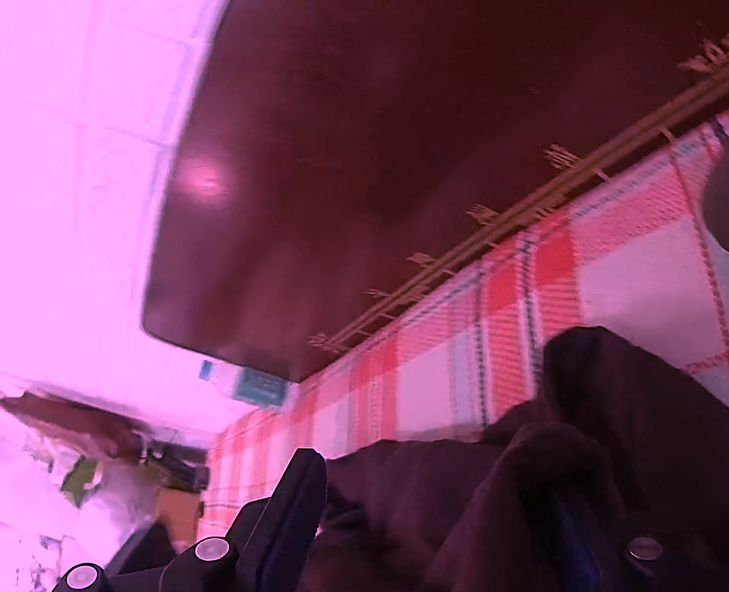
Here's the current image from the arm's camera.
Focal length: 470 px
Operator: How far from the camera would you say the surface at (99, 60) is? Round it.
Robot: Roughly 10 inches
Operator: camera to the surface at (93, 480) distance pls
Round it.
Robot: Roughly 52 inches
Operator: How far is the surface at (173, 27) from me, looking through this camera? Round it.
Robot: Roughly 9 inches
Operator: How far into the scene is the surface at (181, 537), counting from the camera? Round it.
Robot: Roughly 49 inches
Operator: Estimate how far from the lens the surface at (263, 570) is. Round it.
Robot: Roughly 3 inches
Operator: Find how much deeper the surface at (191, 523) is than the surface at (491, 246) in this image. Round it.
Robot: Roughly 36 inches
